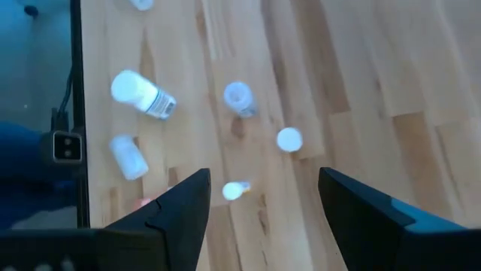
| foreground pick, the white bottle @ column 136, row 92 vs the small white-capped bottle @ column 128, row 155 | white bottle |
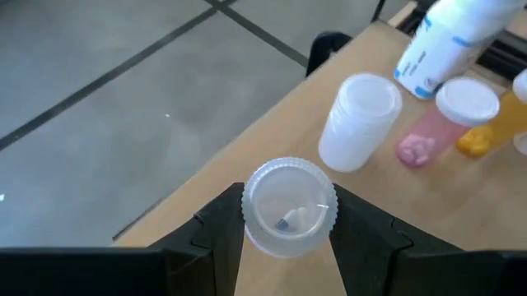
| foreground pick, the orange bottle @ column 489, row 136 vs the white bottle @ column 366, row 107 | white bottle |
